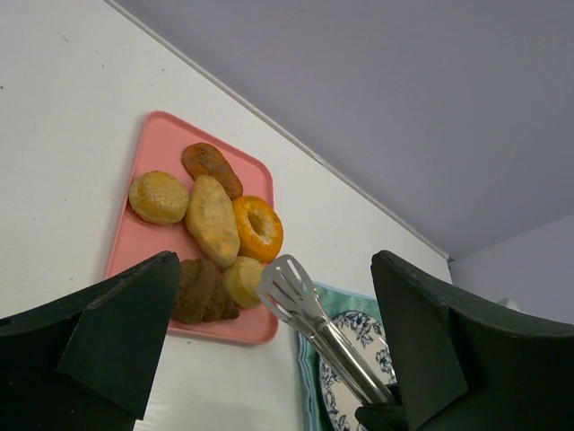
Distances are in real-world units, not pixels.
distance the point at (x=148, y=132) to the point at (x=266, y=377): 0.350 m
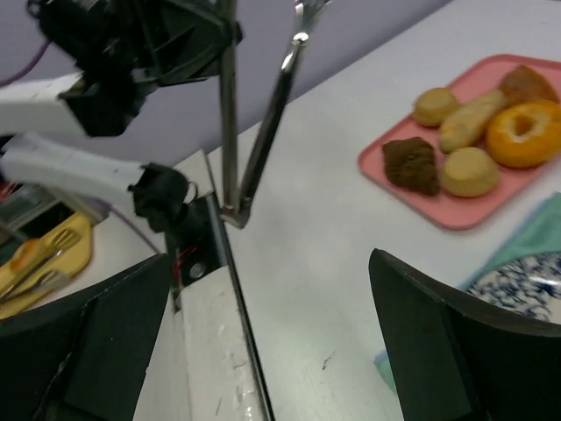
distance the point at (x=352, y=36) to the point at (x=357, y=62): 0.059 m
